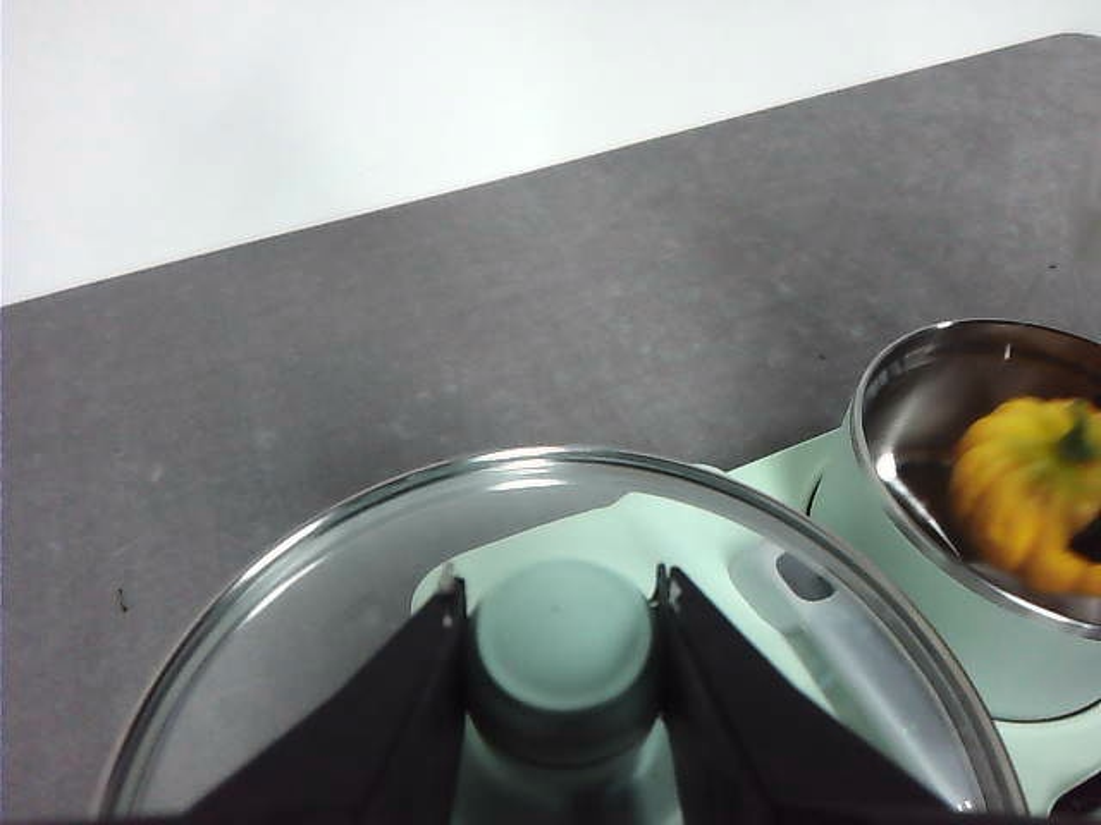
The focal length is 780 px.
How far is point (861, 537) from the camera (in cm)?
32.1
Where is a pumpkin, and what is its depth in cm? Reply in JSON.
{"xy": [1026, 468], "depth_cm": 34.3}
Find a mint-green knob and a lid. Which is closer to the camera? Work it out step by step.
Mint-green knob: at (563, 691), depth: about 10.4 cm
Lid: at (609, 511), depth: about 18.5 cm
Comparison: 10.4 < 18.5
Closer to the camera: mint-green knob
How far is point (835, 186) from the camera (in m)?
0.672
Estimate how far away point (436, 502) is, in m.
0.185
